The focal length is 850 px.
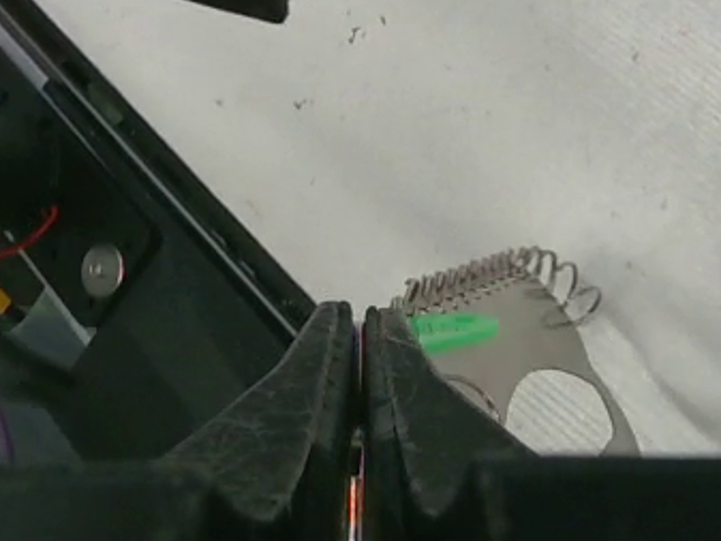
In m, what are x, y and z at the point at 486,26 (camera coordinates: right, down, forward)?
(0.056, -0.107, 0.364)

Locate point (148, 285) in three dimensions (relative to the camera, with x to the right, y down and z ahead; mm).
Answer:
(-112, 7, 449)

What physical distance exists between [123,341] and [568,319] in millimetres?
241

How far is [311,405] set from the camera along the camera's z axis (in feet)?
0.32

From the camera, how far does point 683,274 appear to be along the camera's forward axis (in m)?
0.32

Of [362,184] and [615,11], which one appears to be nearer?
[615,11]

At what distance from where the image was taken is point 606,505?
3.3 cm

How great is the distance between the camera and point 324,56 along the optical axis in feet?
1.33

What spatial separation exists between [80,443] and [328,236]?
188 millimetres

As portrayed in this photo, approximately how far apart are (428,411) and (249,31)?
1.205 ft

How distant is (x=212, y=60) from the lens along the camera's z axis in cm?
43.9

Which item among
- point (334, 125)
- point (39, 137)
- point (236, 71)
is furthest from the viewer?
point (39, 137)

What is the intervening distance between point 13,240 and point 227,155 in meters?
0.15

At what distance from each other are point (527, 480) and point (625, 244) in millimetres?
313

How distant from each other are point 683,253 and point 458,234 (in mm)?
94

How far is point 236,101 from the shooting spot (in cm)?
43.0

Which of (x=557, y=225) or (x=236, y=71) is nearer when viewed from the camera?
(x=557, y=225)

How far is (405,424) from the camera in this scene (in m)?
0.09

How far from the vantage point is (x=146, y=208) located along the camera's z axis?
45.1cm

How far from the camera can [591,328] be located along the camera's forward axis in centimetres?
33.6

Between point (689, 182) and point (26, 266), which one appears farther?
point (26, 266)

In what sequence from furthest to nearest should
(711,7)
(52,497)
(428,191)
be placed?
(428,191) > (711,7) > (52,497)

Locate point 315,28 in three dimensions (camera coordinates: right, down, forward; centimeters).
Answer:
(-2.2, -11.9, 40.8)
